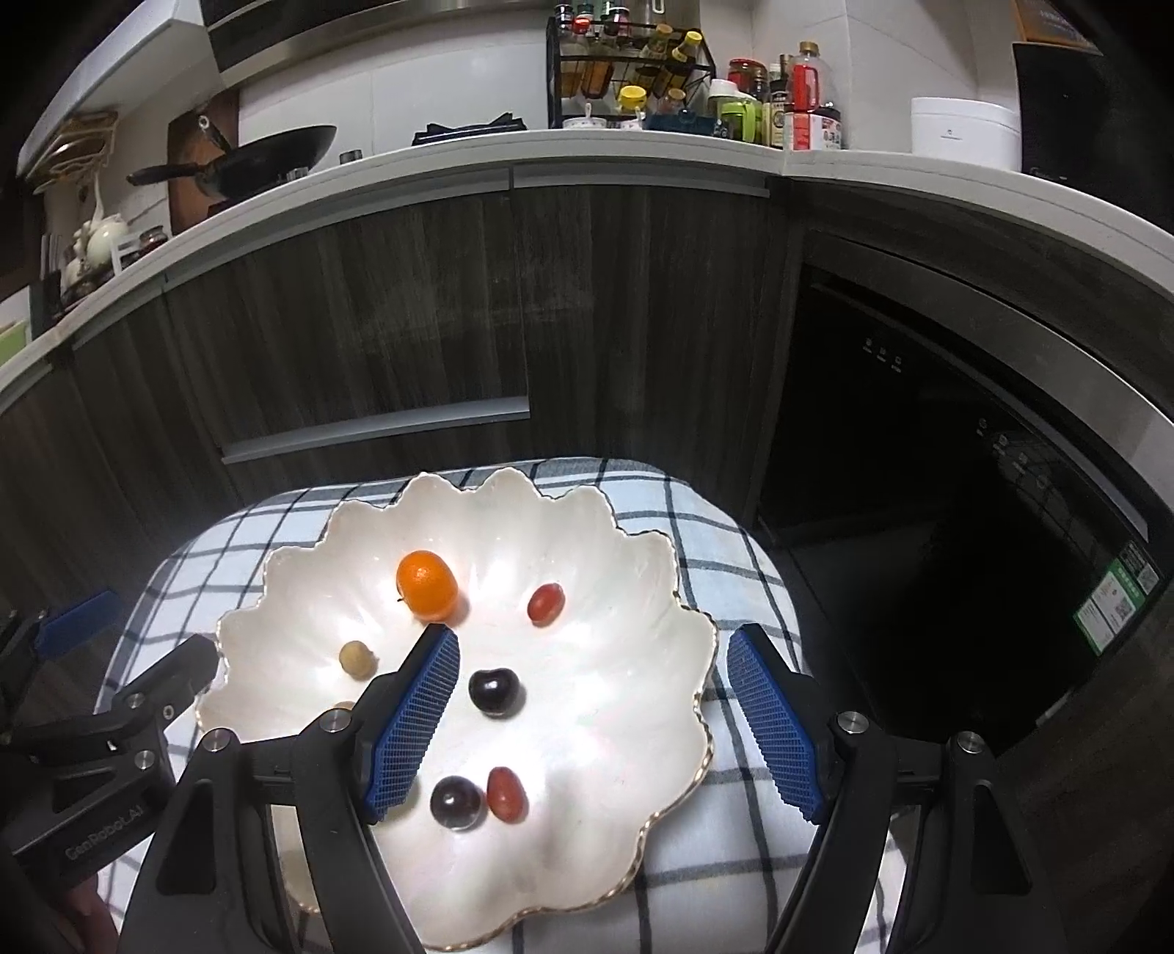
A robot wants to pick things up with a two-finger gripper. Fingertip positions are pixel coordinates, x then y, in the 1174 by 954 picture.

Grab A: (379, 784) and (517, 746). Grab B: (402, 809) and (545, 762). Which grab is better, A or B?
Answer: B

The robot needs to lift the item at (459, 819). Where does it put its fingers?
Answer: [[473, 760], [487, 845]]

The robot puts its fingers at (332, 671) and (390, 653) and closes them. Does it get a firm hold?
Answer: Yes

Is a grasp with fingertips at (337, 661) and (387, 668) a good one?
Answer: Yes

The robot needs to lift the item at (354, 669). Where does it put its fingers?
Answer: [[338, 660], [386, 669]]

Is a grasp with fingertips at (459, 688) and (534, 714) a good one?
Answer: Yes

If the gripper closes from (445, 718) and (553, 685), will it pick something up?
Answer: Yes

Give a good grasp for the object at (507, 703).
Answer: [[495, 743], [497, 657]]

